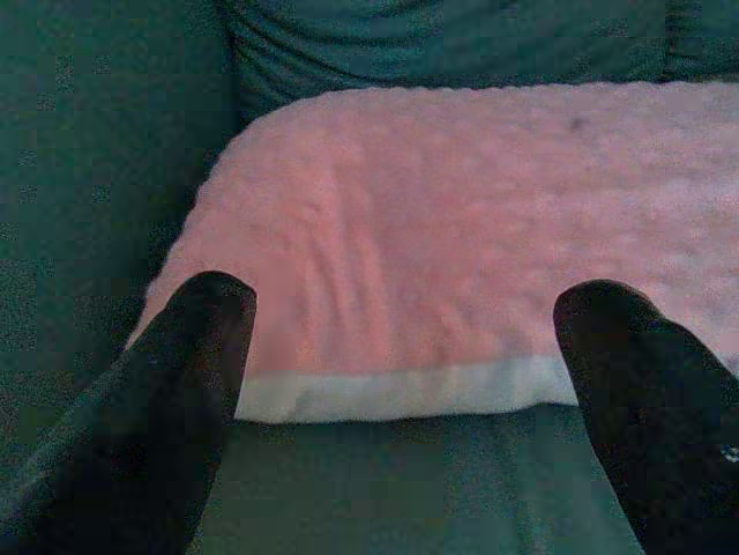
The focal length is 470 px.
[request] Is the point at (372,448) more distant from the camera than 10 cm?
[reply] yes
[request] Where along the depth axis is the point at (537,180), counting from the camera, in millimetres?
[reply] 215 mm
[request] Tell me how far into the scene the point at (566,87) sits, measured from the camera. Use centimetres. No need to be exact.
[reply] 29 cm
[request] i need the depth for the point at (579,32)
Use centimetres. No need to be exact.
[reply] 48 cm
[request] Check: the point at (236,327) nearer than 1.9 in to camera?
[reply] no
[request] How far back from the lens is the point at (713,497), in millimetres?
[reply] 57 mm
